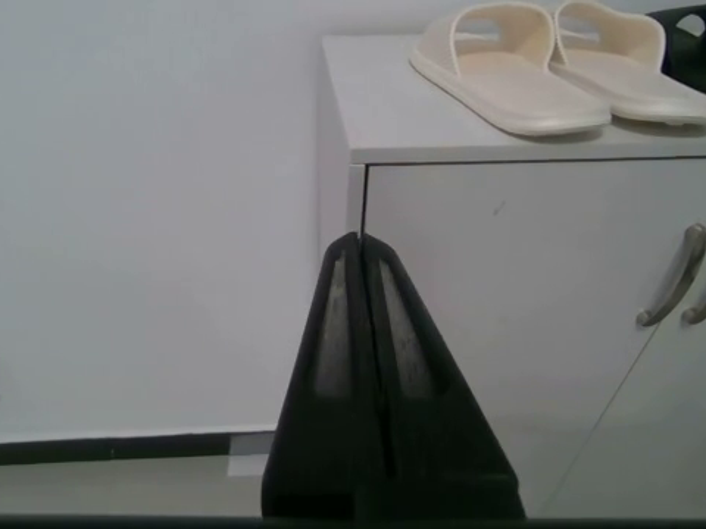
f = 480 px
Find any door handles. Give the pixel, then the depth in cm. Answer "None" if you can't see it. 690,274, 29.7 centimetres
